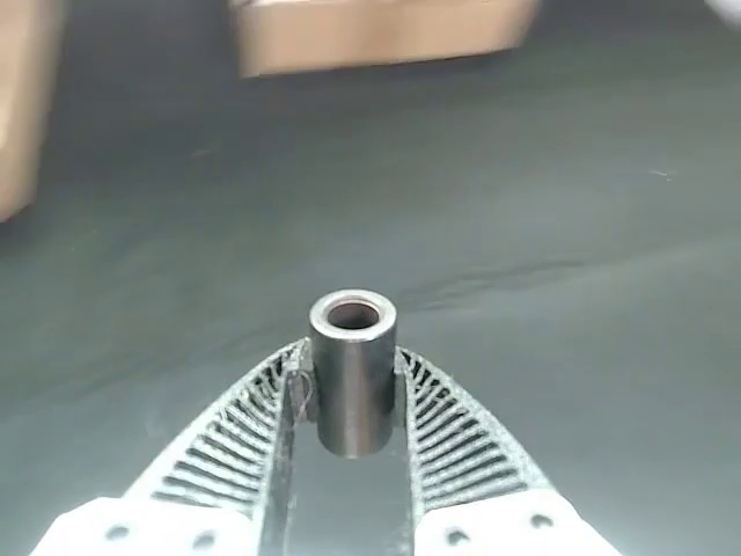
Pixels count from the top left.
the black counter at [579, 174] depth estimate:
35.0 centimeters
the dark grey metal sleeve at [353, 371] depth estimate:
11.8 centimeters
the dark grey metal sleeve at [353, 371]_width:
1.9 centimeters
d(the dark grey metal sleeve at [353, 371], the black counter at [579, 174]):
28.4 centimeters
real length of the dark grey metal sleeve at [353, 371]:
4.3 centimeters
